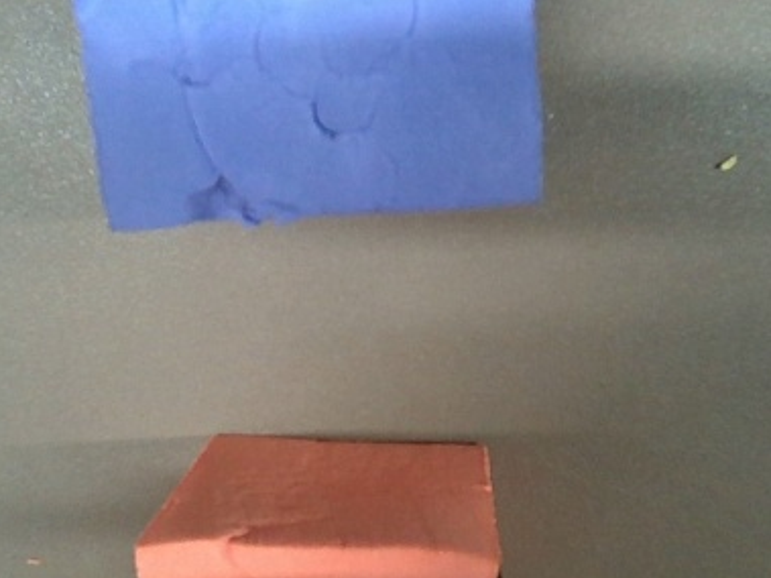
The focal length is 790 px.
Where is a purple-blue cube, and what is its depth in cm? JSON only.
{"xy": [306, 7], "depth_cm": 10.4}
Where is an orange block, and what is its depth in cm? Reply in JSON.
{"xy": [320, 576], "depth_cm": 13.1}
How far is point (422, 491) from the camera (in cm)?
15.4
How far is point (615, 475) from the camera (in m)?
0.183
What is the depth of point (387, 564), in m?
0.130
